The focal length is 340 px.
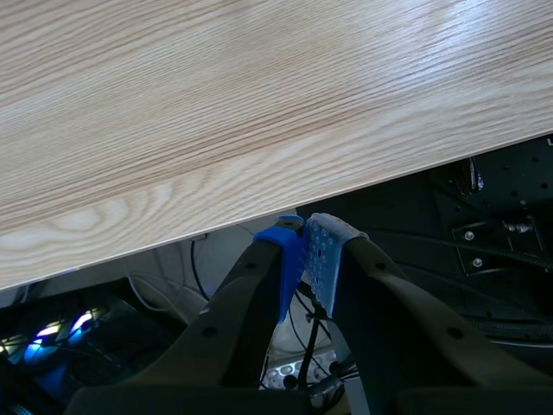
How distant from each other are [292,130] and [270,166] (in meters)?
0.023

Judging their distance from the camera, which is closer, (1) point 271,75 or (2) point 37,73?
(1) point 271,75

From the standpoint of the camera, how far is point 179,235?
0.666 feet

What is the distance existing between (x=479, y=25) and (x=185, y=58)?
16.4 cm

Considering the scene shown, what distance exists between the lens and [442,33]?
0.584ft

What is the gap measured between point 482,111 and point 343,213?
0.240 metres

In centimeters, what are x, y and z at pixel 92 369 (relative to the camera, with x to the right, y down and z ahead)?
(-43.9, 36.6, 79.1)

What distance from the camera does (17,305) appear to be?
83.9 cm

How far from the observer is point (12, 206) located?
0.744ft

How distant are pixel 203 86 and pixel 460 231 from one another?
0.314 m

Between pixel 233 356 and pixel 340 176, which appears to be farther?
pixel 340 176

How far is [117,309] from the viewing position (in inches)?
35.81

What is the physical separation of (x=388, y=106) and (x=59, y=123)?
20.7 cm

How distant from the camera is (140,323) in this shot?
0.896 meters

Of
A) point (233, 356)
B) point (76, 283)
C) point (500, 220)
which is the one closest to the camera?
point (233, 356)

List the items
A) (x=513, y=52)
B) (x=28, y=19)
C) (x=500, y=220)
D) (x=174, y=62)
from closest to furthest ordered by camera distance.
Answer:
1. (x=513, y=52)
2. (x=174, y=62)
3. (x=28, y=19)
4. (x=500, y=220)

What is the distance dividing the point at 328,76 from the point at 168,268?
911mm

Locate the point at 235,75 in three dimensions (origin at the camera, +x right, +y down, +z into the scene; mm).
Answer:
(-25, -82, 200)

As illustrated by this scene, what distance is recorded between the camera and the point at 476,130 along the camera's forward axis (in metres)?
0.174

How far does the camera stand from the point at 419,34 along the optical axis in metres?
0.180

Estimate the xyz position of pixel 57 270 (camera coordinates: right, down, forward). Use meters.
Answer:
(-0.143, 0.036, 0.218)

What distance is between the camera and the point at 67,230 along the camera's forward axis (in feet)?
0.715

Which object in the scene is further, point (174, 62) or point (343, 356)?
point (343, 356)
